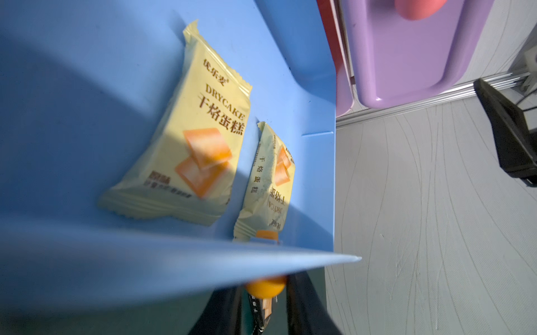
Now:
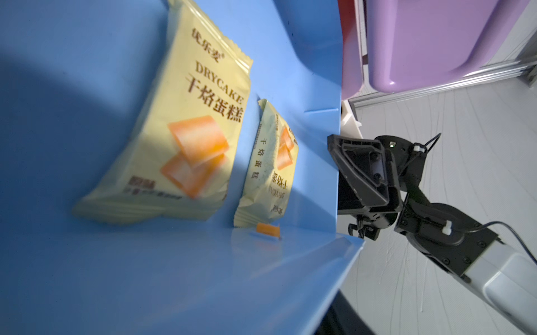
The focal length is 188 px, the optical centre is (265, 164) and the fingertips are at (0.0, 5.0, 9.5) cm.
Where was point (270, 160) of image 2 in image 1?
[268, 176]
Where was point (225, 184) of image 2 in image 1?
[228, 189]
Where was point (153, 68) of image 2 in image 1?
[170, 90]
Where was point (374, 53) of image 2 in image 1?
[359, 73]
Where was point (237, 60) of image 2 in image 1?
[239, 85]
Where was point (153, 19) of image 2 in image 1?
[172, 52]
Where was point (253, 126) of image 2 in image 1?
[253, 145]
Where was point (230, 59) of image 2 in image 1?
[233, 84]
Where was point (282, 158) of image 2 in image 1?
[279, 174]
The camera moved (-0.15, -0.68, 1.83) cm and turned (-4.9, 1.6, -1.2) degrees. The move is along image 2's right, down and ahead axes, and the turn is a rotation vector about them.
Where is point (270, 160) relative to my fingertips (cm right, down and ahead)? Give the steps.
In image 1: (268, 176)
Lens distortion: small
Corrected for the turn = (268, 176) rotated by (4.9, -1.6, 1.2) degrees = (263, 160)
Disparity in x = 263 - 270 = -7 px, too small to triangulate
Depth by eye ≈ 11.9 cm
Right of the camera = (x - centre x) × depth / focal length = (270 - 265) × 11.9 / 188 = 0.3 cm
Down from the camera = (y - centre y) × depth / focal length = (160 - 164) × 11.9 / 188 = -0.3 cm
From the fingertips = (right, down, depth) - fingertips = (0.3, -0.3, 11.9) - (0.0, 5.0, 9.5) = (0.3, -5.3, 2.4) cm
If I closed now, would that point be between the fingertips? no
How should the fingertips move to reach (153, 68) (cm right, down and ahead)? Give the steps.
In image 1: (170, 90)
Lens distortion: small
Corrected for the turn = (170, 90) rotated by (4.9, -1.6, 1.2) degrees = (161, 67)
Disparity in x = 161 - 153 = 8 px, too small to triangulate
Depth by eye ≈ 7.6 cm
Right of the camera ≈ -4.6 cm
Down from the camera ≈ -3.6 cm
From the fingertips = (right, down, depth) - fingertips = (-4.6, -3.6, 7.6) - (0.0, 5.0, 9.5) = (-4.6, -8.6, -1.9) cm
If I closed now, would that point be between the fingertips? no
